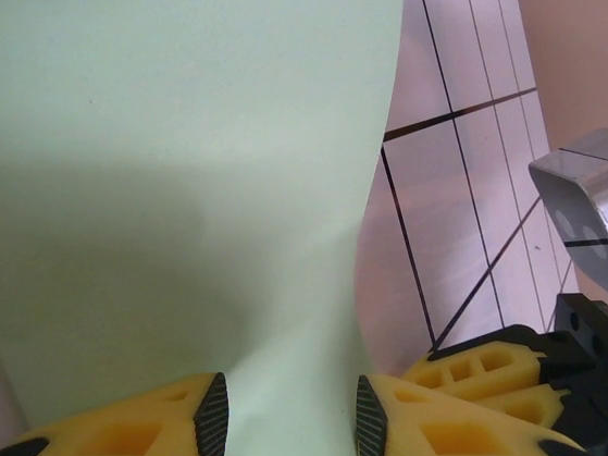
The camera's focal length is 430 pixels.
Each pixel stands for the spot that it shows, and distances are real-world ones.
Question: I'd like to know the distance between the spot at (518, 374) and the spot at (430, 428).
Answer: 3.3 in.

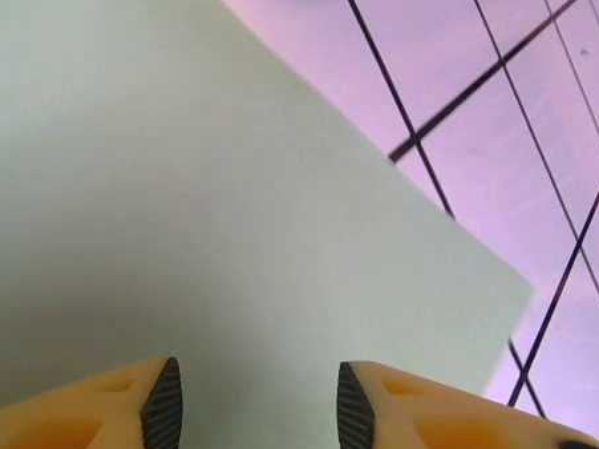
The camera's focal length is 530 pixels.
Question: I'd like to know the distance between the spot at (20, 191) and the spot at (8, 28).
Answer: 1.2 in.

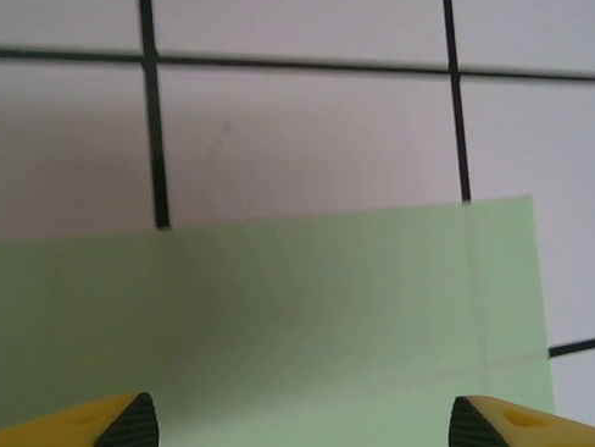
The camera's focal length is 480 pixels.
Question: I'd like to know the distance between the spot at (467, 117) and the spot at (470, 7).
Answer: 1.5 in.

